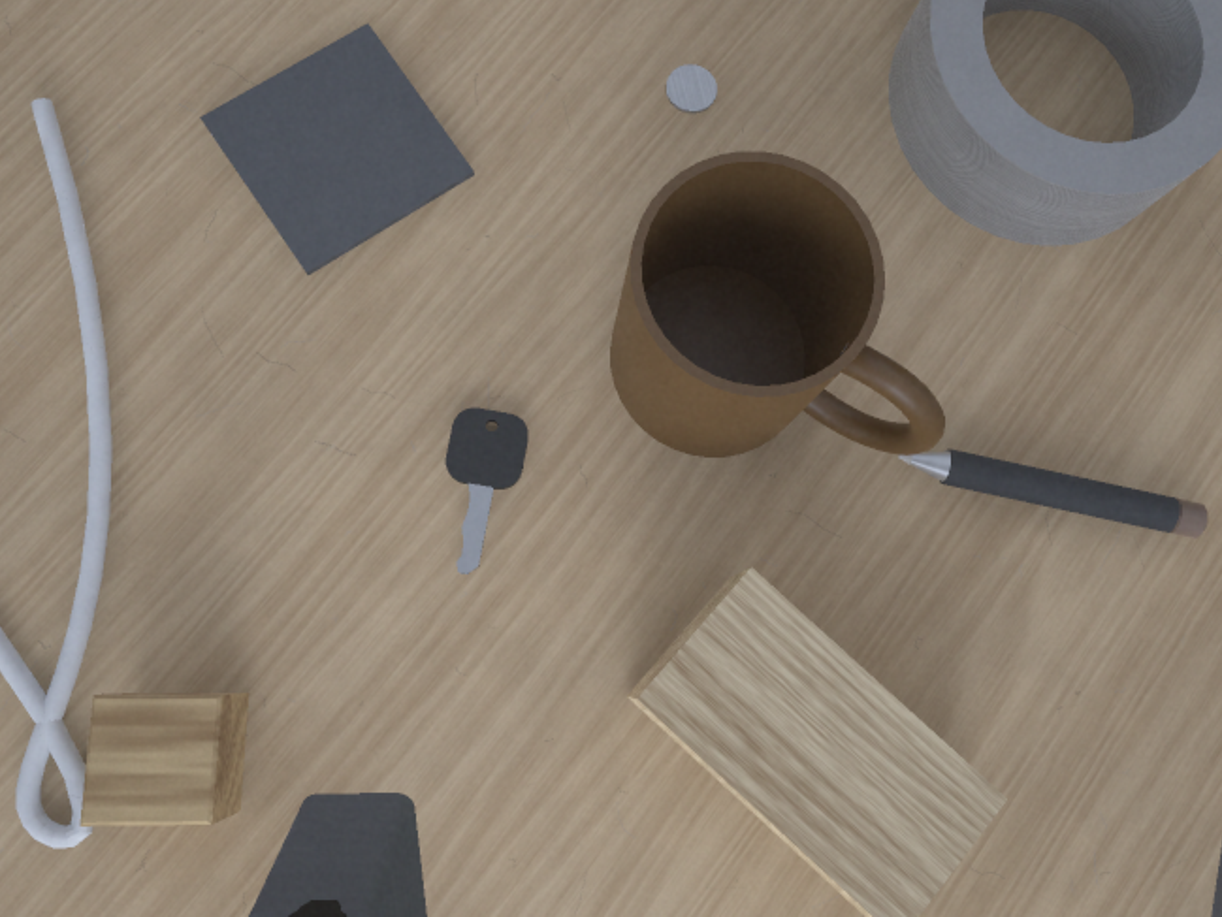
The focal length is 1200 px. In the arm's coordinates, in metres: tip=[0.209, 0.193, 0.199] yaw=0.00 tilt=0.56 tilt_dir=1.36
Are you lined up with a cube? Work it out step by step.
Cube: at (164, 759)
Where the gripper would land: (614, 732)
Error right in the image ≈ -0.126 m
Error up in the image ≈ -0.003 m
Image right, in the arm's axes = (cos(yaw), sin(yaw)) = (cos(0.00), sin(0.00)) = (1.000, 0.000)
Image up, in the arm's axes = (-sin(yaw), cos(yaw)) = (0.000, 1.000)
Move = error right · image right + error up · image up = -0.126 · (1.000, 0.000) + (-0.003) · (0.000, 1.000) = (-0.126, -0.003) m
Goal = tip + move = (0.209, 0.193) + (-0.126, -0.003) = (0.083, 0.190) m
Distance to move = √((-0.126)² + (-0.003)²) = 0.126 m
Lined up (within 0.02 m)? 0.126 ≥ 0.02, so no
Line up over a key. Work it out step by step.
Key: at (484, 469)
Where the gripper would land: (614, 732)
Error right in the image ≈ -0.042 m
Error up in the image ≈ 0.083 m
Image right, in the arm's axes = (cos(yaw), sin(yaw)) = (cos(0.00), sin(0.00)) = (1.000, 0.000)
Image up, in the arm's axes = (-sin(yaw), cos(yaw)) = (0.000, 1.000)
Move = error right · image right + error up · image up = -0.042 · (1.000, 0.000) + 0.083 · (0.000, 1.000) = (-0.042, 0.083) m
Goal = tip + move = (0.209, 0.193) + (-0.042, 0.083) = (0.167, 0.276) m
Distance to move = √((-0.042)² + 0.083²) = 0.093 m
Lined up before moving (within 0.02 m)? 0.093 ≥ 0.02, so no
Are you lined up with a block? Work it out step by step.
Block: at (818, 750)
Where the gripper would land: (614, 732)
Error right in the image ≈ 0.056 m
Error up in the image ≈ -0.004 m
Image right, in the arm's axes = (cos(yaw), sin(yaw)) = (cos(0.00), sin(0.00)) = (1.000, 0.000)
Image up, in the arm's axes = (-sin(yaw), cos(yaw)) = (0.000, 1.000)
Move = error right · image right + error up · image up = 0.056 · (1.000, 0.000) + (-0.004) · (0.000, 1.000) = (0.056, -0.004) m
Goal = tip + move = (0.209, 0.193) + (0.056, -0.004) = (0.265, 0.189) m
Distance to move = √(0.056² + (-0.004)²) = 0.056 m
Lined up (within 0.02 m)? 0.056 ≥ 0.02, so no
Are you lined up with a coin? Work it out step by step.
Coin: at (691, 89)
Where the gripper would land: (614, 732)
Error right in the image ≈ 0.028 m
Error up in the image ≈ 0.221 m
Image right, in the arm's axes = (cos(yaw), sin(yaw)) = (cos(0.00), sin(0.00)) = (1.000, 0.000)
Image up, in the arm's axes = (-sin(yaw), cos(yaw)) = (0.000, 1.000)
Move = error right · image right + error up · image up = 0.028 · (1.000, 0.000) + 0.221 · (0.000, 1.000) = (0.028, 0.221) m
Goal = tip + move = (0.209, 0.193) + (0.028, 0.221) = (0.237, 0.414) m
Distance to move = √(0.028² + 0.221²) = 0.223 m
Lined up (within 0.02 m)? 0.223 ≥ 0.02, so no
